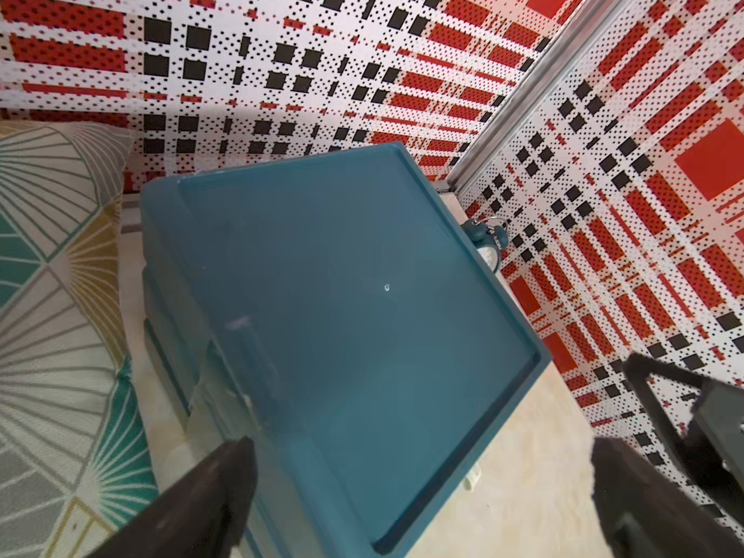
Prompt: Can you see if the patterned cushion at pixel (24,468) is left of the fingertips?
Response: yes

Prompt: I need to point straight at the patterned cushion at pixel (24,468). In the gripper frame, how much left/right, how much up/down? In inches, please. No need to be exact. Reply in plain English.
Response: To center the patterned cushion at pixel (24,468) on the tool axis, the gripper moves 7 inches to the left and 3 inches down.

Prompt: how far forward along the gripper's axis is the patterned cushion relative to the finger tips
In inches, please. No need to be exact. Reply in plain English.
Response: Depth-wise, along the approach, the patterned cushion lies in front of the fingers by 2 inches.

